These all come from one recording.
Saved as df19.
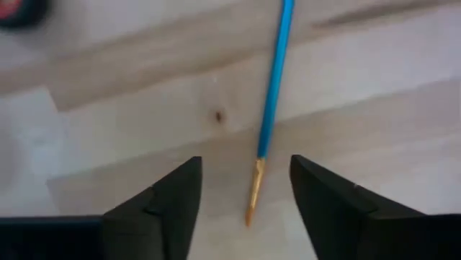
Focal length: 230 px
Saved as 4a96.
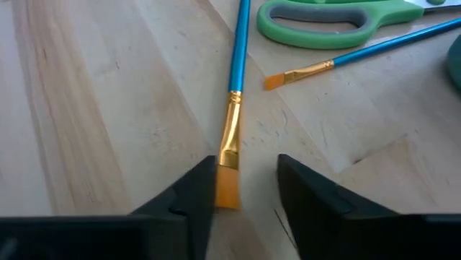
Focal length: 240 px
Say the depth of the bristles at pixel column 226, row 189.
That's 98 mm.
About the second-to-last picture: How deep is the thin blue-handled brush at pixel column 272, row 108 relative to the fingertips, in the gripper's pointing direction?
16 mm forward.
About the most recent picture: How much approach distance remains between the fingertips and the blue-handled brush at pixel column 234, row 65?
Around 30 mm to go.
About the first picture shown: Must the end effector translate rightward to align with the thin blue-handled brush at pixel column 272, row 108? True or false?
True
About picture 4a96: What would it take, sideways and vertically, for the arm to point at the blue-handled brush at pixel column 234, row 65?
8 mm left and 43 mm up should do it.
